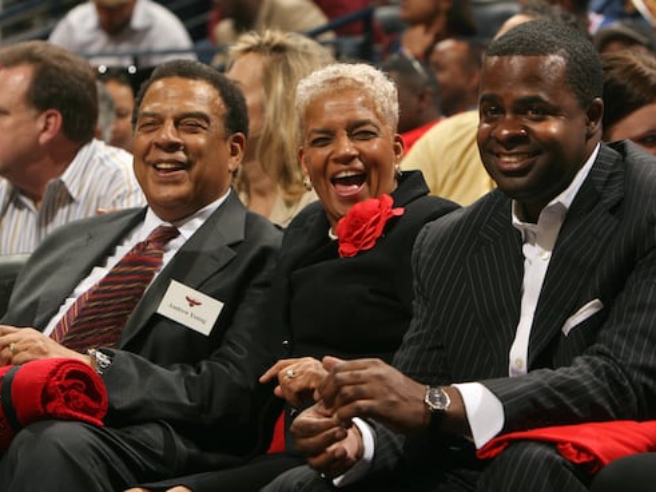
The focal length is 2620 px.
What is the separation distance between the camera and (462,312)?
603cm

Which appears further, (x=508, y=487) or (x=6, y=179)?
(x=6, y=179)

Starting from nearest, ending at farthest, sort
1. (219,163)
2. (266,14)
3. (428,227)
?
(428,227)
(219,163)
(266,14)

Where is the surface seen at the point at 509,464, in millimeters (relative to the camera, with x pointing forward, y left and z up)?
(5198, -360, -433)

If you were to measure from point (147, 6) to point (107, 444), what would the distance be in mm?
9824

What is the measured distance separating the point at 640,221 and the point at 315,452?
2.77ft

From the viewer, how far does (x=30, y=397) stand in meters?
6.51

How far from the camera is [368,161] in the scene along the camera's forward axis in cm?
740

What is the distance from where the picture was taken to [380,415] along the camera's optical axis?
5.28 m

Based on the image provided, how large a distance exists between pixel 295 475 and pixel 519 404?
0.79 metres

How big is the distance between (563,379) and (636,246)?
37 cm

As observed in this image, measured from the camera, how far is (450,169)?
31.2ft

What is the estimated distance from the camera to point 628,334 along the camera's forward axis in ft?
17.7

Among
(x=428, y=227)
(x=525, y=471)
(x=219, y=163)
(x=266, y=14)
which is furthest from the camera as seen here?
(x=266, y=14)

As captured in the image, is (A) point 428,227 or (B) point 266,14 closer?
(A) point 428,227

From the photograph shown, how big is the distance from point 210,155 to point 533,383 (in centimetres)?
276

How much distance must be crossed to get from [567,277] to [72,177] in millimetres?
4416

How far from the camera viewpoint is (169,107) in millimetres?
7981

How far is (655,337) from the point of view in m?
5.38

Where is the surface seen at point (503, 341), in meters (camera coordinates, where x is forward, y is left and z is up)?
(5.87, -0.39, -0.21)

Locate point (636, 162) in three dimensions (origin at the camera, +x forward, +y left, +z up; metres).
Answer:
(5.89, -0.69, 0.19)

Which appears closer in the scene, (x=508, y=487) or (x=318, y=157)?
(x=508, y=487)

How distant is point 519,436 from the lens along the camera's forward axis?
5.26 metres
